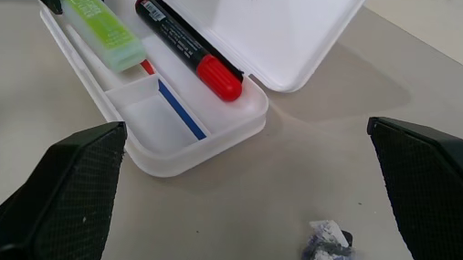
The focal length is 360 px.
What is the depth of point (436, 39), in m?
0.319
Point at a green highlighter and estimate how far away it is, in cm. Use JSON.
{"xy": [114, 44], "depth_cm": 21.4}
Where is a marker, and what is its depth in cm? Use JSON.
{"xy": [210, 70], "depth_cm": 23.5}
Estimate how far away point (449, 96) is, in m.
0.262
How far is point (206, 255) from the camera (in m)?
0.166
